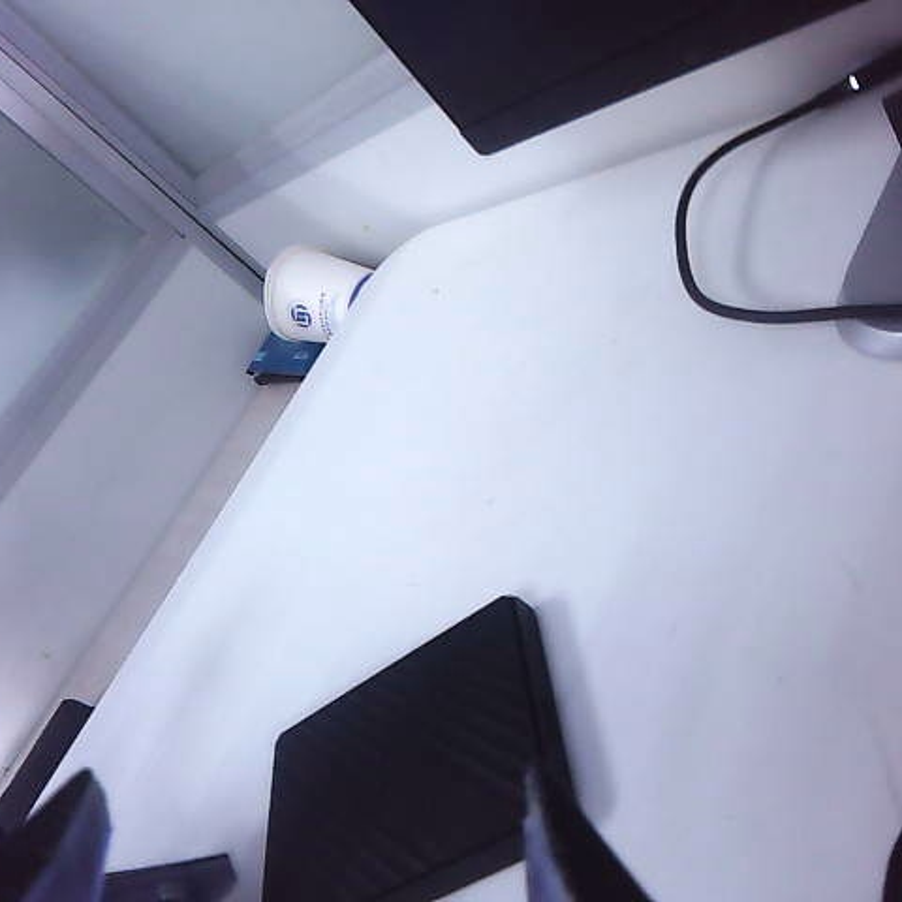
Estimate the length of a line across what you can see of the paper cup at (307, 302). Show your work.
True size ≈ 6.4 cm
Edge pixels: (295, 338), (324, 255)
Apparent size = √((324 − 295)² + (338 − 255)²) = 88 px
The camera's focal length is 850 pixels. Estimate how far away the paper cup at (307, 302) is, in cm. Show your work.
Depth = focal length × true size ÷ apparent size = 850 × 6.4 ÷ 88 = 61.8 cm
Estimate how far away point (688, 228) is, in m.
0.356
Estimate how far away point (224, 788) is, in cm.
36.1
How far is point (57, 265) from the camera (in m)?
0.682
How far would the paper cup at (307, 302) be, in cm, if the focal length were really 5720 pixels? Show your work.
Depth = focal length × true size ÷ apparent size = 5720 × 6.4 ÷ 88 = 416.0 cm
